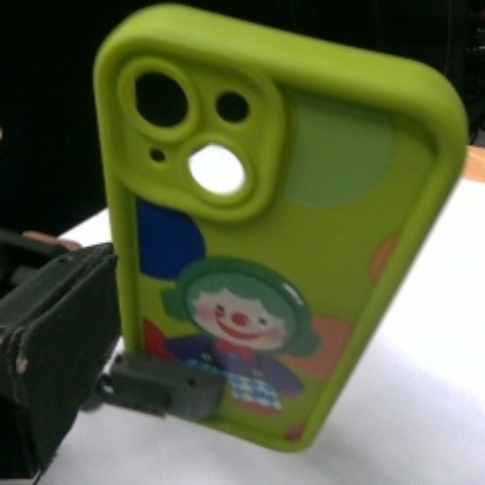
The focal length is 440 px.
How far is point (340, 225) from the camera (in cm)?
10.0
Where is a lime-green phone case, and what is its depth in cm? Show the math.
Position in the image: (265, 257)
Edge pixels: (108, 198), (405, 269)
Apparent span = √((405 - 108)² + (269 - 198)²) = 305 px
Actual span ≈ 7.5 cm
Distance = focal length × actual span / apparent span = 440 × 7.5 / 305 = 10.8 cm
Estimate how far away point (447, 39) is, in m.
1.389
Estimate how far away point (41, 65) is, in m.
0.928
